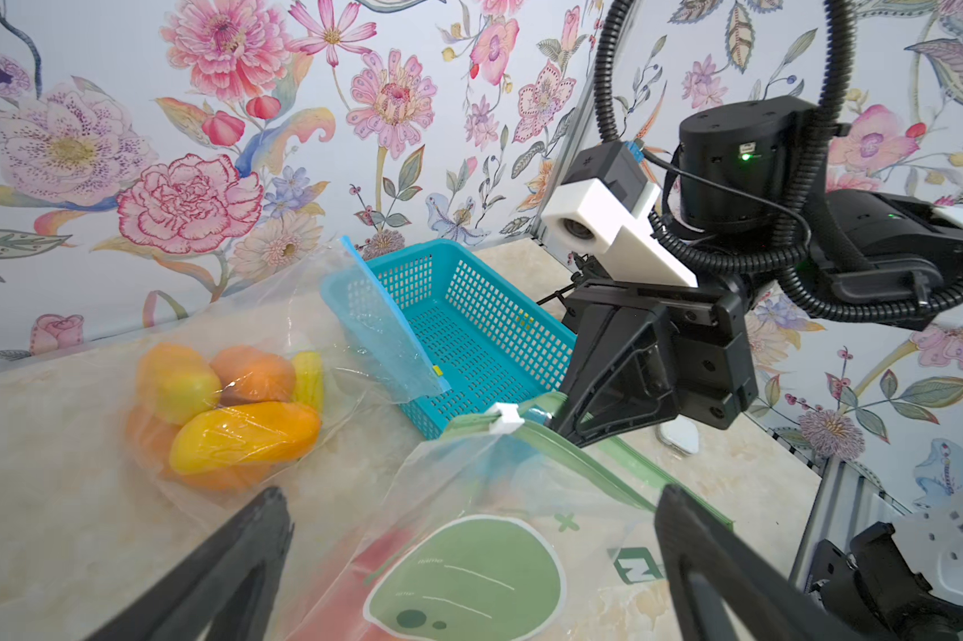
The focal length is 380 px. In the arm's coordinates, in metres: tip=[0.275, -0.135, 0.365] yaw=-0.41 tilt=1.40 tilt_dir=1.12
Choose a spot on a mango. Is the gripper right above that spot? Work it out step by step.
Mango: at (262, 432)
Where the gripper would land: below the image
Gap right in the image ≈ -0.132 m
Gap up in the image ≈ 0.150 m
Image right, in the arm's axes = (cos(yaw), sin(yaw)) = (cos(-0.41), sin(-0.41)) = (0.917, -0.399)
Image up, in the arm's axes = (-sin(yaw), cos(yaw)) = (0.399, 0.917)
Move = gap right · image right + gap up · image up = -0.132 · (0.917, -0.399) + 0.150 · (0.399, 0.917) = (-0.061, 0.190) m
Goal = tip + move = (0.275, -0.135) + (-0.061, 0.190) = (0.214, 0.055) m
Length of the move = √((-0.061)² + 0.190²) = 0.200 m
Lined up (within 0.02 m)? 0.200 ≥ 0.02, so no
